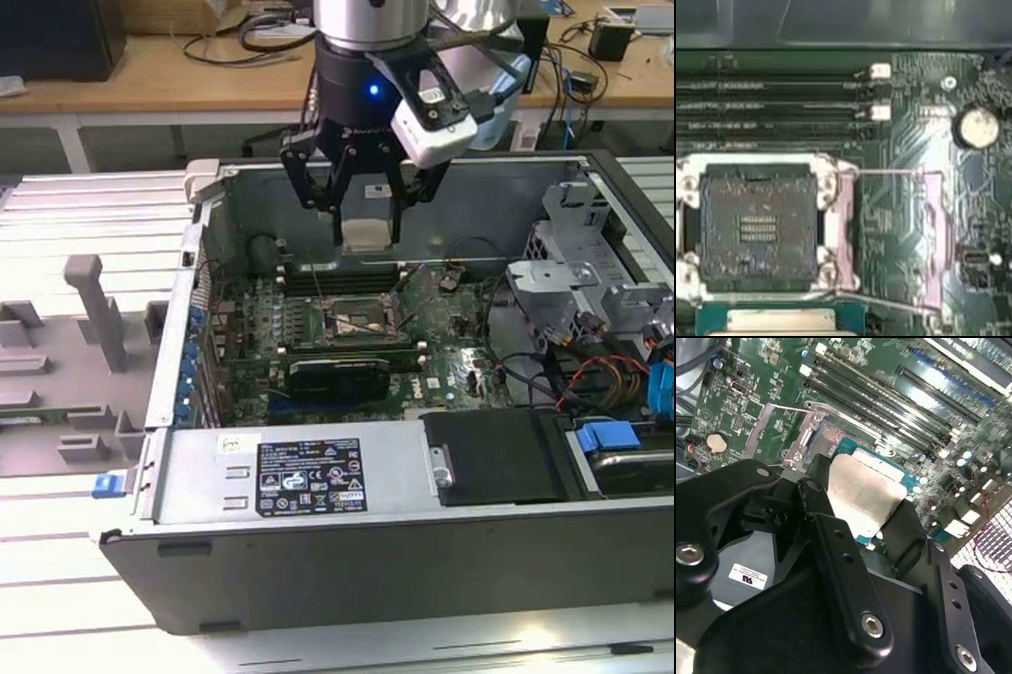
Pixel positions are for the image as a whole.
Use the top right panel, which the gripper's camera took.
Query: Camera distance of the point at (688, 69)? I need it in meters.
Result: 0.287 meters
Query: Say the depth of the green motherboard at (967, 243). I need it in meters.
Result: 0.314 meters
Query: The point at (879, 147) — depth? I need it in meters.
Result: 0.306 meters
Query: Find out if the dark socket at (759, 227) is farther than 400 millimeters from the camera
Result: nope
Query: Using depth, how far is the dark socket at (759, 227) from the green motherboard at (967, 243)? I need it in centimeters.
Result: 10.9 centimeters
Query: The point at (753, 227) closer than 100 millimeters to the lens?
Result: nope
